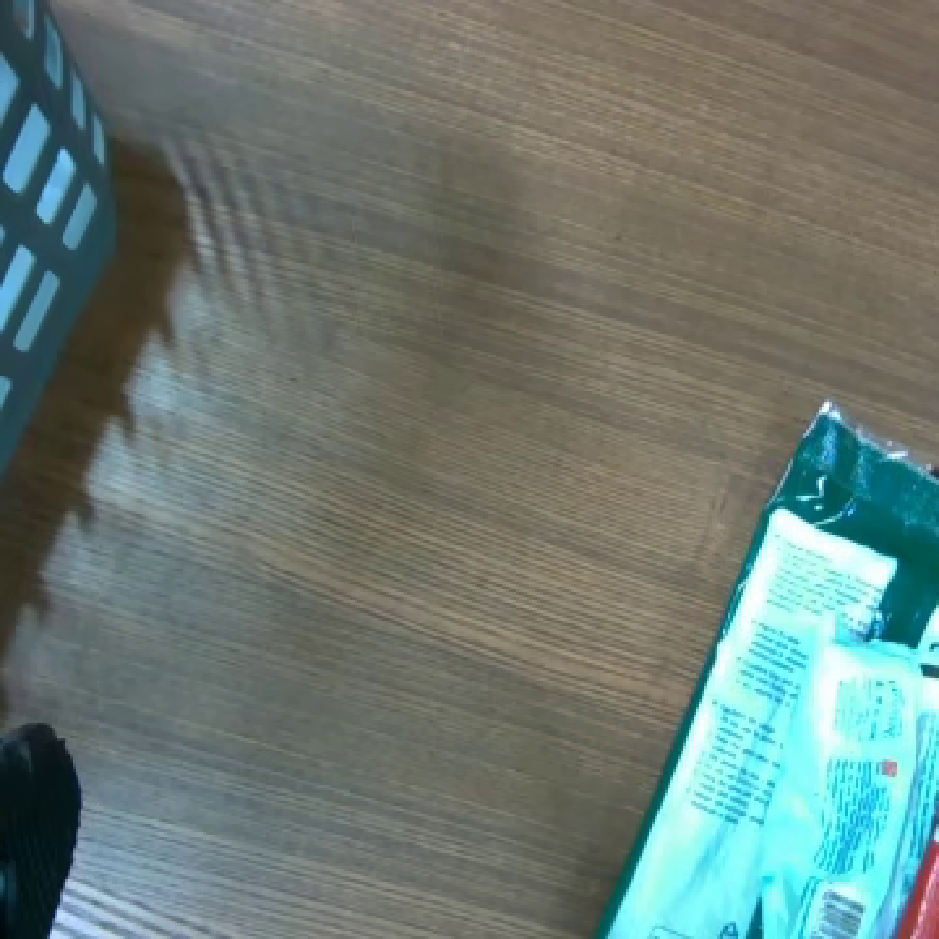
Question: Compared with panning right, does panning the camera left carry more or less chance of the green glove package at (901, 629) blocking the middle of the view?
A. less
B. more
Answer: A

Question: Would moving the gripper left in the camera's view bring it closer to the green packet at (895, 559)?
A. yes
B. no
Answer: B

